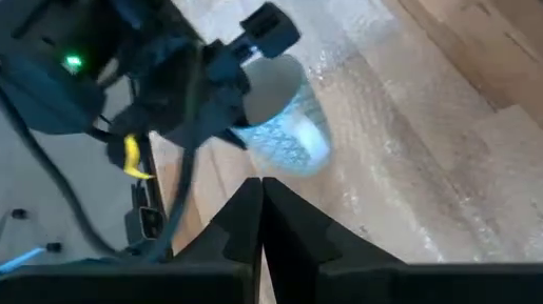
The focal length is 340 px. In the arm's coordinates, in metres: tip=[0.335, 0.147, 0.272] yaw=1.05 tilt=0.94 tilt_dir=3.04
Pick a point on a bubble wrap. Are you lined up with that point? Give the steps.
Bubble wrap: at (442, 181)
Where the gripper would land if lowered straight down: (384, 271)
Error right in the image: about 0.066 m
Error up in the image: about 0.077 m
Image right, in the arm's axes = (cos(yaw), sin(yaw)) = (cos(1.05), sin(1.05)) = (0.498, 0.867)
Image up, in the arm's axes = (-sin(yaw), cos(yaw)) = (-0.867, 0.498)
Move = error right * image right + error up * image up = 0.066 * (0.498, 0.867) + 0.077 * (-0.867, 0.498) = (-0.034, 0.096) m
New position = tip + move = (0.335, 0.147) + (-0.034, 0.096) = (0.301, 0.243) m
Distance to move = sqrt((-0.034)^2 + 0.096^2) = 0.102 m
Lined up (within 0.02 m)? 0.102 >= 0.02, so no
